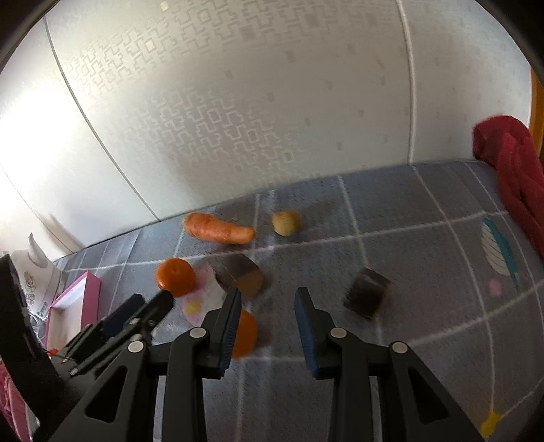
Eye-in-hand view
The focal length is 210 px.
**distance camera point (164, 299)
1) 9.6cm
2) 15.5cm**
2)

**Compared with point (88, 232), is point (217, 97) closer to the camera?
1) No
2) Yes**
2)

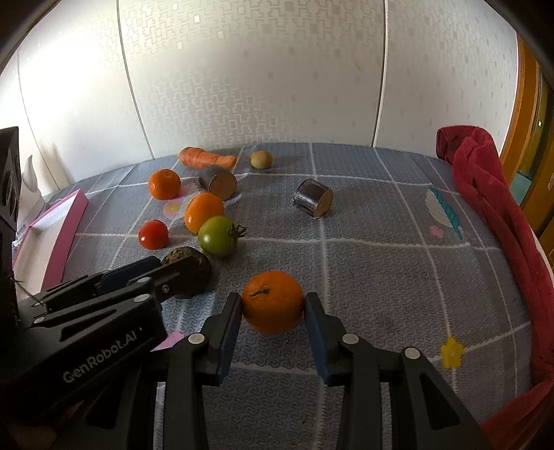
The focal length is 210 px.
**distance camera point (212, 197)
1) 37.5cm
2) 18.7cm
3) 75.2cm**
2)

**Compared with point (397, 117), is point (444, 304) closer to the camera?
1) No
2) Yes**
2)

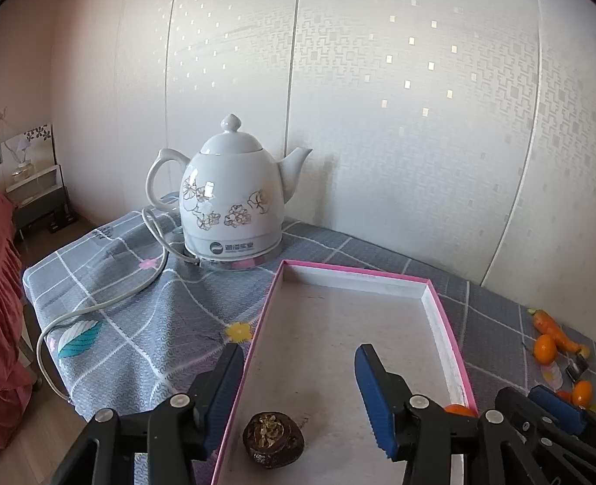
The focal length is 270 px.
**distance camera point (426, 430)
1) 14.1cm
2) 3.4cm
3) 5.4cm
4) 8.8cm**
3)

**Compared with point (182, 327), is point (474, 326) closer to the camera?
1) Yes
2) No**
2)

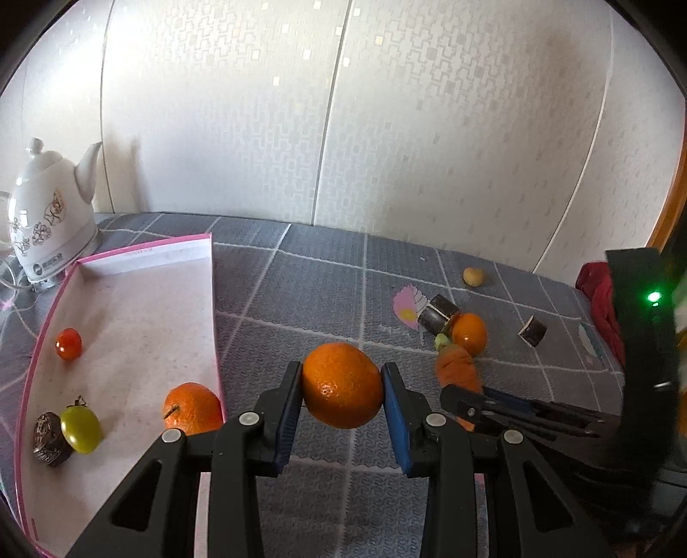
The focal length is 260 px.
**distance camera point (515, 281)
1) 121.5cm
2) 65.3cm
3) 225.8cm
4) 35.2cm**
4)

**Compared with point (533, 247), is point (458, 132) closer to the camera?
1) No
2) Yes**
2)

